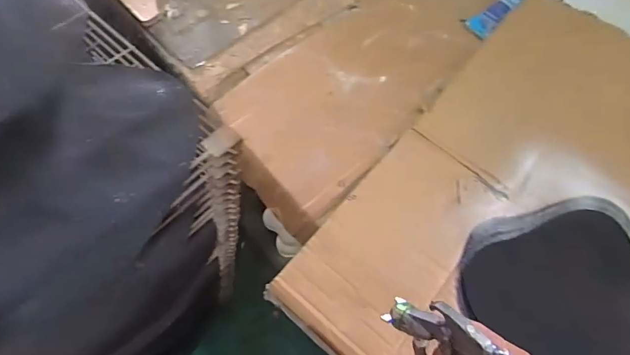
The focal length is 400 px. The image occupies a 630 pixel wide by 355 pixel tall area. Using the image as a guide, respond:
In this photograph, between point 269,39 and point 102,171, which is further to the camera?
point 269,39

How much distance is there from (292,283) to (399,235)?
22.3cm

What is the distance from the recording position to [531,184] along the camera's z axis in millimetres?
846

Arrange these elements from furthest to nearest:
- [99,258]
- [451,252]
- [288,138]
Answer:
[288,138] > [451,252] > [99,258]

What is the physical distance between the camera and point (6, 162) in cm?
38.9

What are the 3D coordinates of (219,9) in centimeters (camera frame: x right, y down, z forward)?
(-23.0, -39.7, 95.2)

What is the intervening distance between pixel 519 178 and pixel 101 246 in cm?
76.8

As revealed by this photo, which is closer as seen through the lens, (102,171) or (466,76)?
(102,171)

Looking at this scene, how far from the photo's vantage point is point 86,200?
39.1cm

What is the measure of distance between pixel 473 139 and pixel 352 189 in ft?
0.973

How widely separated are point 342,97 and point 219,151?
20.88 inches

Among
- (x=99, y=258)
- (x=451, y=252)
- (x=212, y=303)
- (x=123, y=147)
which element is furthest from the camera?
(x=212, y=303)

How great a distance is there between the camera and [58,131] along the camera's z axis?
0.417 metres

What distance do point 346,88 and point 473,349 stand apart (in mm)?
661

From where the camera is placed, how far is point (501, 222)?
0.827 meters

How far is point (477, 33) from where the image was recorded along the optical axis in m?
1.021

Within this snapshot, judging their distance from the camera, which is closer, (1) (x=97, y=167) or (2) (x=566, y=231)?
(1) (x=97, y=167)

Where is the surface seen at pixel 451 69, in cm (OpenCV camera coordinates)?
(29.2, -23.4, 94.2)

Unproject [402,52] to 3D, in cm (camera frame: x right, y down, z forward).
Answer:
(19.0, -28.1, 95.9)

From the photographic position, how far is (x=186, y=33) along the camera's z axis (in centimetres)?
92.5

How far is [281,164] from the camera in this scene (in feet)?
2.801

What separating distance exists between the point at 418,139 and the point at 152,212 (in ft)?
2.068

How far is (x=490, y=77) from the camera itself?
891mm
